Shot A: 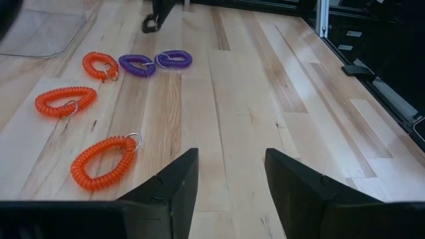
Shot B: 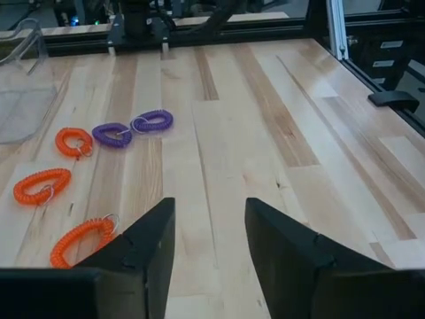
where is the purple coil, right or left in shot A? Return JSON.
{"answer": "left"}

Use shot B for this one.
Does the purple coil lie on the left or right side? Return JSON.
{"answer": "left"}

